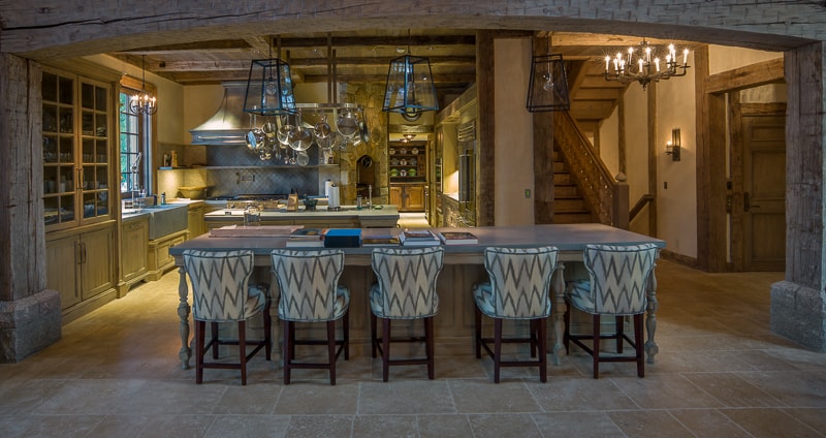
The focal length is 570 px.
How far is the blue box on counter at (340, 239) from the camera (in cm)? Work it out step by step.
Endpoints: (323, 238), (361, 238)
True span ≈ 25.5 cm
Apparent span = 361 - 323 = 38 px
Distance = focal length · true span / apparent span = 570 · 25.5 / 38 = 382.5 cm
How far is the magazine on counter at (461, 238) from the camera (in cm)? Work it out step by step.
Endpoints: (440, 238), (478, 238)
True span ≈ 25.8 cm
Apparent span = 478 - 440 = 38 px
Distance = focal length · true span / apparent span = 570 · 25.8 / 38 = 387.0 cm
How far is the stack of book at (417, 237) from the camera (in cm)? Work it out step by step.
Endpoints: (399, 238), (439, 238)
True span ≈ 27.8 cm
Apparent span = 439 - 399 = 40 px
Distance = focal length · true span / apparent span = 570 · 27.8 / 40 = 396.1 cm
